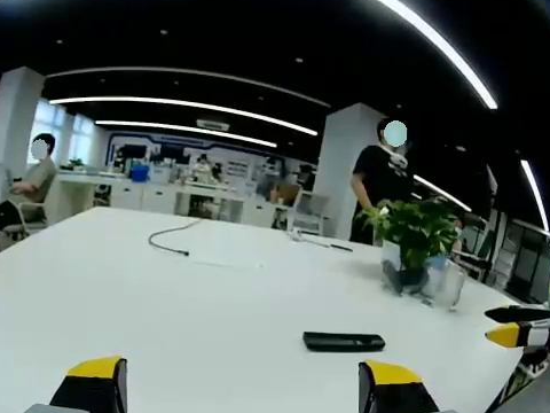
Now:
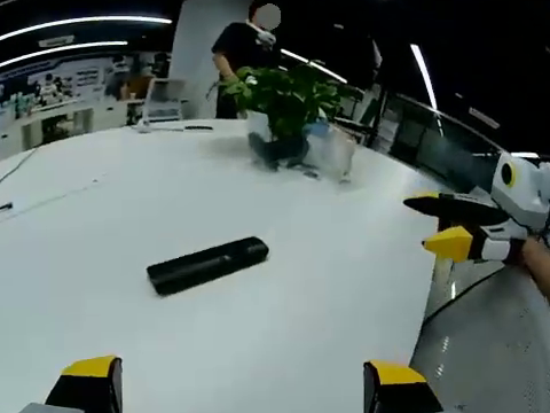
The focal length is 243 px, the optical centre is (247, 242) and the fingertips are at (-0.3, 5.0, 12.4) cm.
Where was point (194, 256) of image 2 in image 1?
[336, 335]
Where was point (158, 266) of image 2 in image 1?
[311, 333]
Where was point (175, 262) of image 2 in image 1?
[323, 334]
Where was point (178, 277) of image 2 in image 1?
[324, 344]
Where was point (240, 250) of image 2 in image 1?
[367, 340]
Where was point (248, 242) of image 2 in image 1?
[372, 337]
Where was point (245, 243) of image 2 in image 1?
[371, 337]
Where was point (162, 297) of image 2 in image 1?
[310, 355]
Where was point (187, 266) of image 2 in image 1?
[331, 339]
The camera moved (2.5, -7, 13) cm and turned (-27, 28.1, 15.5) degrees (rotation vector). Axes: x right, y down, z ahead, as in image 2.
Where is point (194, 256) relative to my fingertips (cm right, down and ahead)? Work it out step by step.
In image 1: (336, 335)
Lens distortion: too large to triangulate
Depth by eye ≈ 27.8 cm
Right of the camera = (x - centre x) × depth / focal length = (194 - 247) × 27.8 / 243 = -6.1 cm
Down from the camera = (y - centre y) × depth / focal length = (256 - 242) × 27.8 / 243 = 1.6 cm
Offset = (right, down, depth) - fingertips = (-6.1, 1.6, 27.8) - (-0.3, 5.0, 12.4) = (-5.8, -3.4, 15.4) cm
Between the fingers? no
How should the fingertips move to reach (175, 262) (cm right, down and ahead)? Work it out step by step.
In image 1: (323, 334)
Lens distortion: too large to triangulate
Depth by eye ≈ 26.5 cm
Right of the camera = (x - centre x) × depth / focal length = (175 - 247) × 26.5 / 243 = -7.9 cm
Down from the camera = (y - centre y) × depth / focal length = (262 - 242) × 26.5 / 243 = 2.2 cm
Offset = (right, down, depth) - fingertips = (-7.9, 2.2, 26.5) - (-0.3, 5.0, 12.4) = (-7.6, -2.8, 14.1) cm
Between the fingers? no
